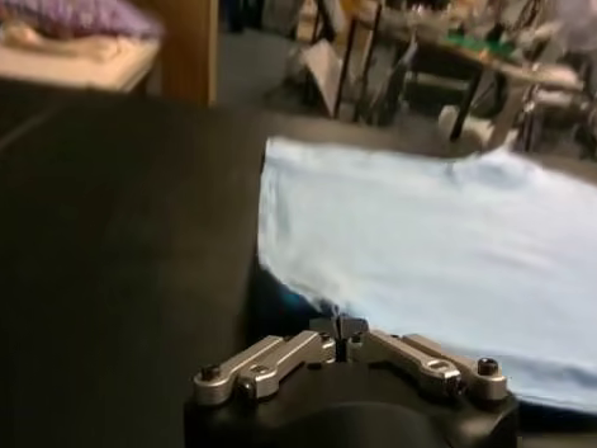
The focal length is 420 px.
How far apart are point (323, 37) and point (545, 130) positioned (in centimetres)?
209.9

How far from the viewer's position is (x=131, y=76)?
80.5 centimetres

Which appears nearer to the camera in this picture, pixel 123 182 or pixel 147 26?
pixel 123 182

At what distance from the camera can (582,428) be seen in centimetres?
27.0

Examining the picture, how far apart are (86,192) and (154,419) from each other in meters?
0.253

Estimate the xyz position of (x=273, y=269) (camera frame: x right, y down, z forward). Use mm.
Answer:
(-21, 38, 352)

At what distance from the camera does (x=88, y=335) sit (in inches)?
10.71

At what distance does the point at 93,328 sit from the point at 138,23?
33.21 inches

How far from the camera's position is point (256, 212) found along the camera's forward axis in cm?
42.6

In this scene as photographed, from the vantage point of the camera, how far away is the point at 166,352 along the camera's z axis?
27.1 cm

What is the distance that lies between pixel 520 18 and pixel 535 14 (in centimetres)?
10.9

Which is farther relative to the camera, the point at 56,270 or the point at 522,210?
the point at 522,210

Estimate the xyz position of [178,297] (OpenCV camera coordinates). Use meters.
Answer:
(-0.088, 0.054, 0.311)

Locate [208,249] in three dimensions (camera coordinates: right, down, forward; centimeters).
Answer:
(-7.7, 2.2, 36.4)

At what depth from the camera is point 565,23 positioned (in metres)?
1.503

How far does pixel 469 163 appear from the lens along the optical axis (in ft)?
2.049

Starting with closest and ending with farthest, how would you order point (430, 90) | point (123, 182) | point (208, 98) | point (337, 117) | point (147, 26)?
point (123, 182) < point (147, 26) < point (208, 98) < point (337, 117) < point (430, 90)

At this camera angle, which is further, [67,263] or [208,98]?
[208,98]

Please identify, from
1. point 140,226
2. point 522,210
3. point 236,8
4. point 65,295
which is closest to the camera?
point 65,295

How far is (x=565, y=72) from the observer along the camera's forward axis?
161.7cm

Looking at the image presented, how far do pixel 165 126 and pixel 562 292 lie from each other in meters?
0.510

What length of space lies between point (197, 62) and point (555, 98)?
151.2 cm

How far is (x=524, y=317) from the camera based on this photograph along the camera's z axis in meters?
0.354
